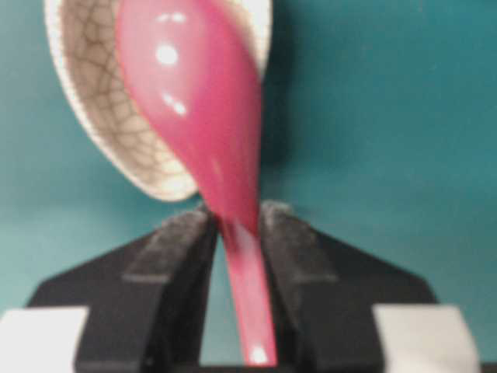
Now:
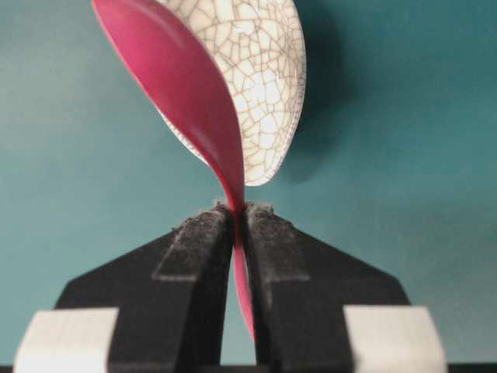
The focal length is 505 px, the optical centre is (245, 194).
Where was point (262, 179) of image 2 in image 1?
[175, 193]
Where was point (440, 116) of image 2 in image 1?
[371, 167]
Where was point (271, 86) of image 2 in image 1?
hidden
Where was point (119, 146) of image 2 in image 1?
out of view
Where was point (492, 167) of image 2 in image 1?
[405, 231]
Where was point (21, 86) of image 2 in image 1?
out of view
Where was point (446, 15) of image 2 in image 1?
[403, 62]
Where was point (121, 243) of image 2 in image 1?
out of view
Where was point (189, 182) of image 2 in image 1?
[68, 172]
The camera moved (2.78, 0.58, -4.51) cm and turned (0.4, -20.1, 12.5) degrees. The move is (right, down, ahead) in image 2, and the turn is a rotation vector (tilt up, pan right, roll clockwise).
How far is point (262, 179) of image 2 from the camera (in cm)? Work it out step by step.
Same point in image 1: (175, 193)
Lens distortion: small
With the camera's turn undone = (175, 193) rotated by (-0.4, 20.1, -12.5) degrees = (355, 192)
Parallax in x = 355 - 262 = 93 px
Pixels from centre = 355 - 245 = 110 px
Depth = (focal length * move right - pixels from centre * move ahead) / parallax = (505 * 2.78 - 110 * (-4.51)) / 93 = (1403.9 - (-496.1)) / 93 = 1900 / 93 = 20.4 cm
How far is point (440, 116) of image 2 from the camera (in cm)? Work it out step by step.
Same point in image 1: (371, 167)
Lens distortion: small
With the camera's turn undone = (371, 167) rotated by (-0.4, 20.1, -12.5) degrees = (574, 114)
Parallax in x = 574 - 440 = 134 px
Pixels from centre = 574 - 245 = 329 px
Depth = (focal length * move right - pixels from centre * move ahead) / parallax = (505 * 2.78 - 329 * (-4.51)) / 134 = (1403.9 - (-1483.79)) / 134 = 2887.69 / 134 = 21.5 cm
